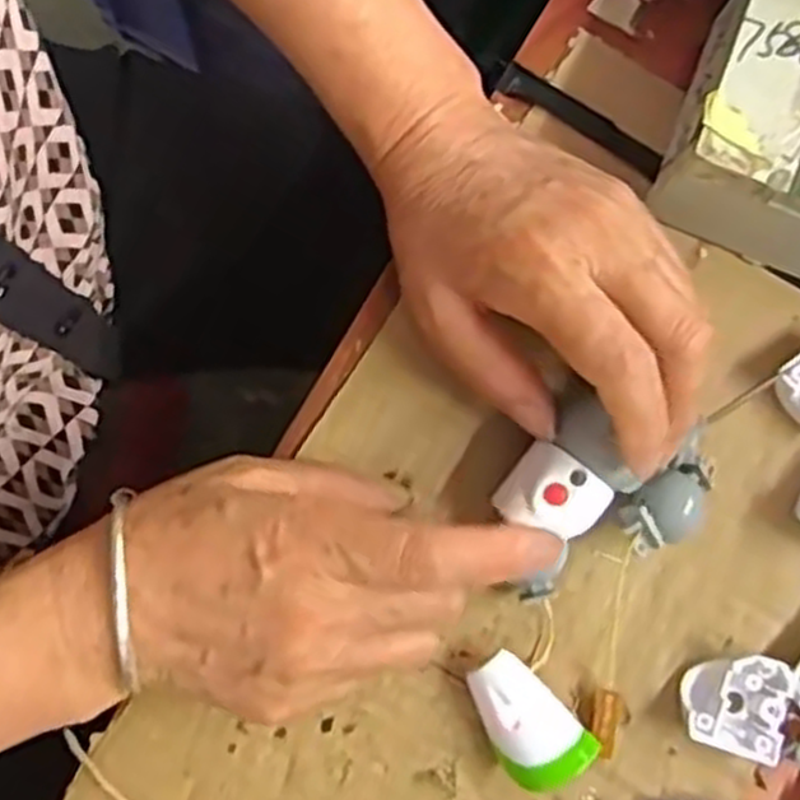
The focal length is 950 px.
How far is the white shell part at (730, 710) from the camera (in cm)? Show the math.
Endpoints: (678, 688), (795, 688)
True size ≈ 4.0 cm
Apparent size = 795 - 678 = 117 px
Depth = focal length * true size / apparent size = 950 * 4.0 / 117 = 32.5 cm
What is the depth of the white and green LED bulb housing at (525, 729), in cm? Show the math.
Endpoints: (473, 669), (574, 779)
True size ≈ 5.1 cm
Apparent size = sqrt((574 - 473)^2 + (779 - 669)^2) = 149 px
Depth = focal length * true size / apparent size = 950 * 5.1 / 149 = 32.5 cm
